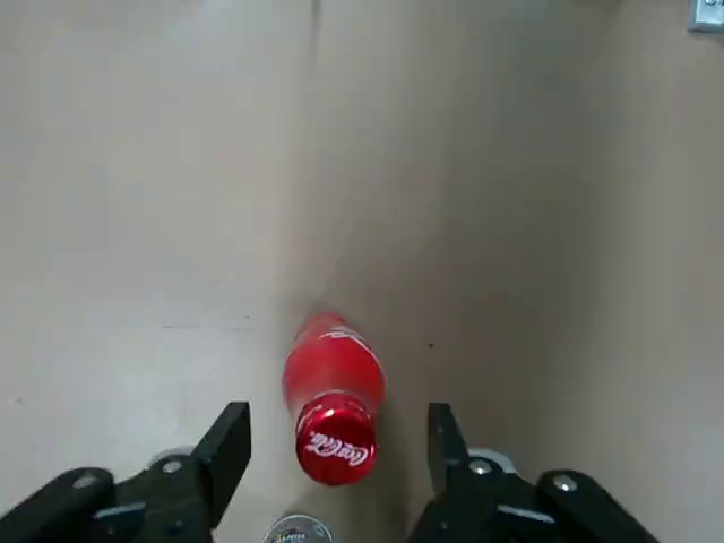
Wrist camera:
Query: Looking at this photo, what's the depth of point (605, 424)?
Result: About 35.1 cm
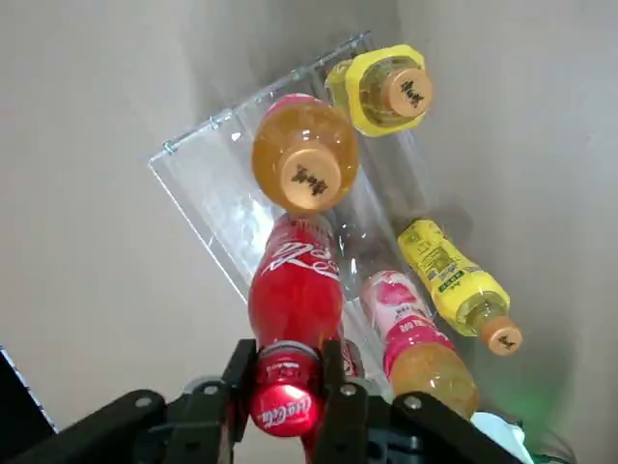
Query: Looking at this photo, what's the depth of point (188, 231)?
Result: About 49.5 cm
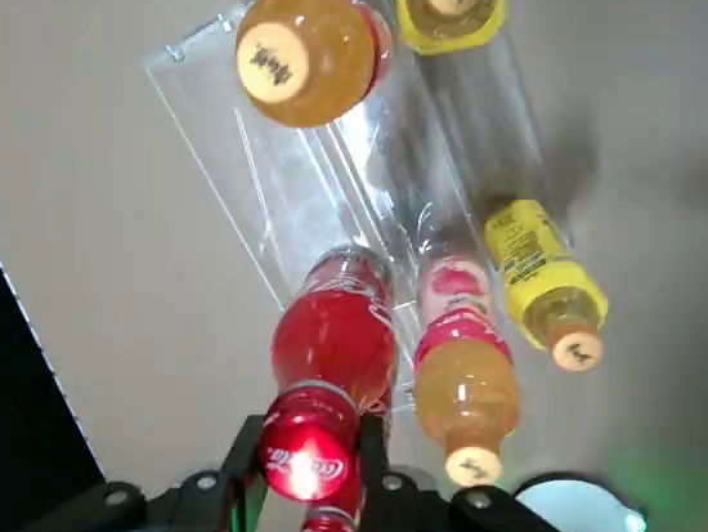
Query: Looking at this photo, what's the depth of point (433, 501)?
Result: About 10.5 cm
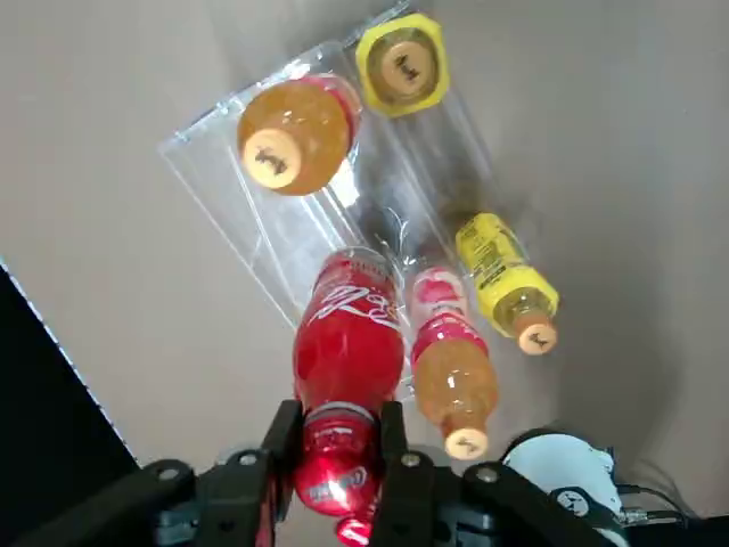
Query: Looking at this photo, what's the depth of point (537, 187)?
Result: About 51.0 cm
